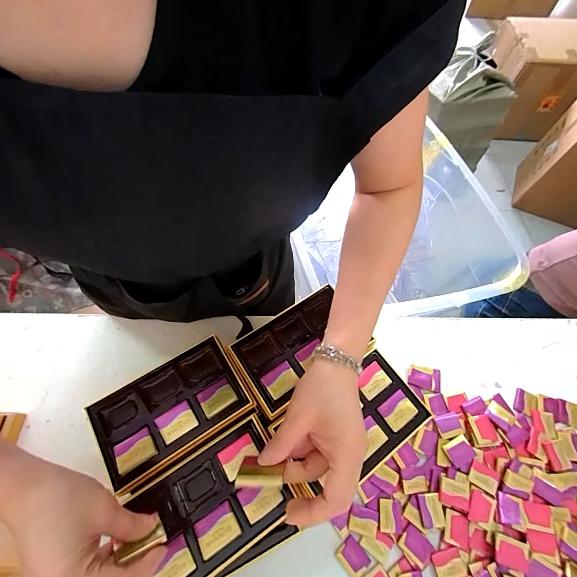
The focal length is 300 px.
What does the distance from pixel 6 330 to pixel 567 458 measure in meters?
0.961

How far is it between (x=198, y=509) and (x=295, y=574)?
0.213 m

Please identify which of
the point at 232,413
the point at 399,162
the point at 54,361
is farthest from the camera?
the point at 54,361

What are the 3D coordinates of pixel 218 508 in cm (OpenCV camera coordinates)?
(-7.1, 22.4, 30.5)

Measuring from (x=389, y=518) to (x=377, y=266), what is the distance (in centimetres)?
37.6

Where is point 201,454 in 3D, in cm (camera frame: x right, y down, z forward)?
(-9.6, 18.3, 32.9)

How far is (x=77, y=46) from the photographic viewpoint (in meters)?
0.131

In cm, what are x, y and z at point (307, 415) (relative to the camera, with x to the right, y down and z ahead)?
(1.6, 10.6, 24.9)

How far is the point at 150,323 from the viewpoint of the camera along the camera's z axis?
1.831 feet

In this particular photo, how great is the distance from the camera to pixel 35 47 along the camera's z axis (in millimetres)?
126

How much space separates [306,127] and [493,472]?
0.541 metres

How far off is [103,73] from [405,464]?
0.552 metres

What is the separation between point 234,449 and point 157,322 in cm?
31.9

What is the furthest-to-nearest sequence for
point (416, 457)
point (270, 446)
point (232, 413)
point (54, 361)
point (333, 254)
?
point (333, 254) → point (54, 361) → point (416, 457) → point (232, 413) → point (270, 446)

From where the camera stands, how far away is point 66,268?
0.819 metres

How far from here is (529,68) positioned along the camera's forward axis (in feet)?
5.634

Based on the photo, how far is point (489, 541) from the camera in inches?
16.10

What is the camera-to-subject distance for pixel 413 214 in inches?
12.40

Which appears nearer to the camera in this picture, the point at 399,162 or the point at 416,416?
the point at 399,162

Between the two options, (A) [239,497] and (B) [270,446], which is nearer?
(B) [270,446]

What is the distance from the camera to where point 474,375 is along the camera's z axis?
532 mm

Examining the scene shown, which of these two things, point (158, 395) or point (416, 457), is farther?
point (416, 457)

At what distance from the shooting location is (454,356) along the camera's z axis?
1.809ft
